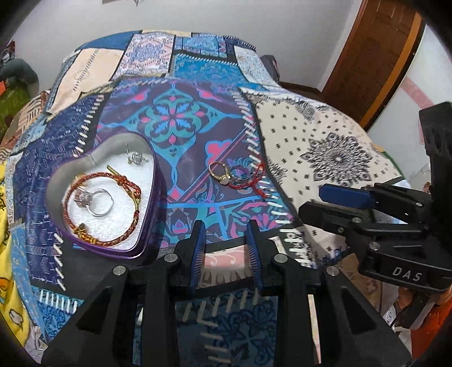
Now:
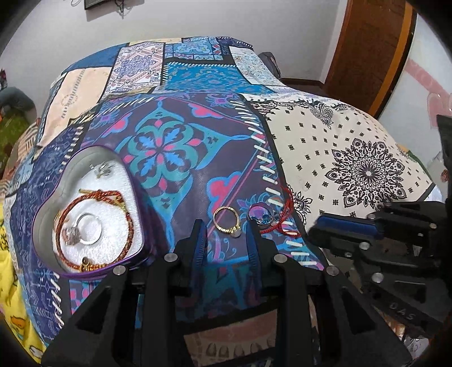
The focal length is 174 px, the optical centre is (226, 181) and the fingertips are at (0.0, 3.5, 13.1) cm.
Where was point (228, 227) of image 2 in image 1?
[219, 176]
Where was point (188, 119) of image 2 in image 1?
[196, 98]
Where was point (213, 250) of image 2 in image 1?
[207, 192]
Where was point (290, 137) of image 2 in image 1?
[273, 123]
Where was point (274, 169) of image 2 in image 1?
[257, 143]
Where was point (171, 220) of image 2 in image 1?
[176, 165]
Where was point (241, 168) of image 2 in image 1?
[233, 137]
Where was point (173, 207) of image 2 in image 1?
[179, 155]
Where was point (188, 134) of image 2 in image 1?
[195, 108]
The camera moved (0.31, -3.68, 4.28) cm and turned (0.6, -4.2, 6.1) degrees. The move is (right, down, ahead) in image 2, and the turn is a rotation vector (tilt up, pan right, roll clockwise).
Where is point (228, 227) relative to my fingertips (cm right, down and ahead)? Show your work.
In image 1: (219, 176)
Lens distortion: small
Corrected for the turn = (219, 176) rotated by (-0.6, 4.2, -6.1) degrees = (231, 178)
Parallax in y = 178 − 227 = -49 px
Pixels from centre = 178 − 181 = -3 px
Depth = (focal length × move down − pixels from centre × move ahead) / parallax = (174 × (-3.68) − (-3) × 4.28) / (-49) = (-640.32 − (-12.84)) / (-49) = -627.48 / (-49) = 12.8 cm
Right of the camera = (x − centre x) × depth / focal length = (228 − 226) × 12.8 / 174 = 0.1 cm
Down from the camera = (y − centre y) × depth / focal length = (227 − 181) × 12.8 / 174 = 3.4 cm
Offset = (right, down, depth) − fingertips = (0.1, 3.4, 12.8) − (0.0, 3.5, 13.1) = (0.1, -0.1, -0.3) cm
Would closing now pinch that exact spot? yes
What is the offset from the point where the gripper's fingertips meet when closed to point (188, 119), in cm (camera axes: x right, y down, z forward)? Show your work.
In image 1: (196, 98)
Lens distortion: too large to triangulate
Depth by eye ≈ 15.9 cm
Right of the camera ≈ -3.7 cm
Down from the camera ≈ -6.1 cm
Offset = (right, down, depth) − fingertips = (-3.7, -6.1, 15.9) − (0.0, 3.5, 13.1) = (-3.7, -9.6, 2.8) cm
Would closing now pinch that exact spot? no
